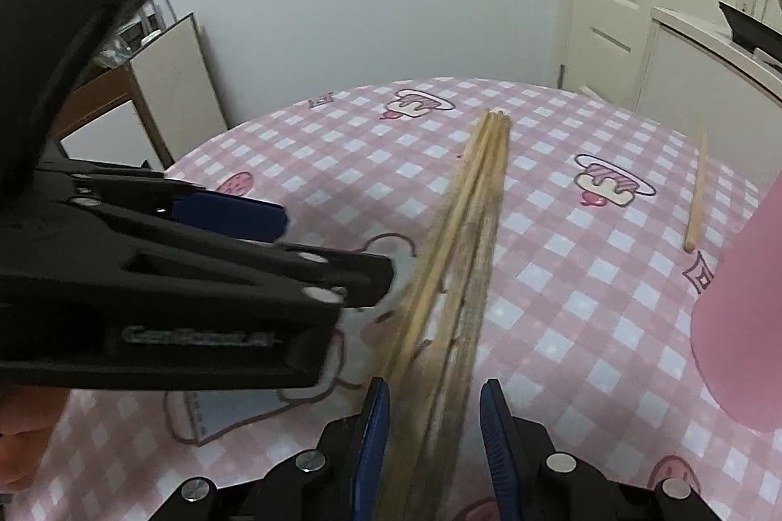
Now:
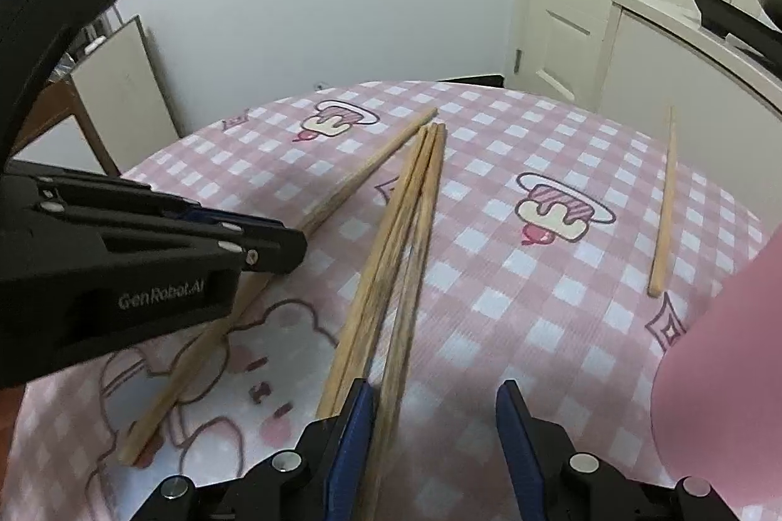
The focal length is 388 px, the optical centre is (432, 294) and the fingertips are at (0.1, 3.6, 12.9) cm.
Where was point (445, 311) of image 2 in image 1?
[522, 248]
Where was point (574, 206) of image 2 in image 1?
[622, 181]
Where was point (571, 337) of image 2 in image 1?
[623, 274]
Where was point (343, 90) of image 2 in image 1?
[418, 82]
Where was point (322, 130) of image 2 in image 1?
[405, 112]
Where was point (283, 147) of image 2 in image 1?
[371, 123]
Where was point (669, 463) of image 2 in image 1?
[710, 379]
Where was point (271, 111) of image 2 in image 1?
[354, 94]
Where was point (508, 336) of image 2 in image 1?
[573, 269]
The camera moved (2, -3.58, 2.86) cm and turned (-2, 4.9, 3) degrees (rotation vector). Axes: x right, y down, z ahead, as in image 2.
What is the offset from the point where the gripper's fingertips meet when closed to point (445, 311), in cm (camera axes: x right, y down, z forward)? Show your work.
Same point in image 1: (522, 248)
Lens distortion: small
With the camera's turn undone = (522, 248) rotated by (2, -4.9, -3) degrees = (485, 231)
Shift in y = 231 - 311 = -80 px
Pixels from centre = 231 - 294 = -63 px
Depth = (focal length × move down - pixels from centre × move ahead) / shift = (388 × (-3.58) - (-63) × 2.86) / (-80) = (-1389.04 - (-180.18)) / (-80) = -1208.86 / (-80) = 15.1 cm
Right of the camera = (x - centre x) × depth / focal length = (445 - 432) × 15.1 / 388 = 0.5 cm
Down from the camera = (y - centre y) × depth / focal length = (311 - 294) × 15.1 / 388 = 0.7 cm
From the fingertips = (right, down, depth) - fingertips = (0.5, 0.7, 15.1) - (0.1, 3.6, 12.9) = (0.4, -2.9, 2.2) cm
Between the fingers? no
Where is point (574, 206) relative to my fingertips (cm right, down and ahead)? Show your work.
Same point in image 1: (622, 181)
Lens distortion: too large to triangulate
Estimated depth ≈ 18.2 cm
Right of the camera ≈ 7.2 cm
Down from the camera ≈ -4.4 cm
From the fingertips = (right, down, depth) - fingertips = (7.2, -4.4, 18.2) - (0.1, 3.6, 12.9) = (7.1, -8.0, 5.3) cm
Between the fingers? no
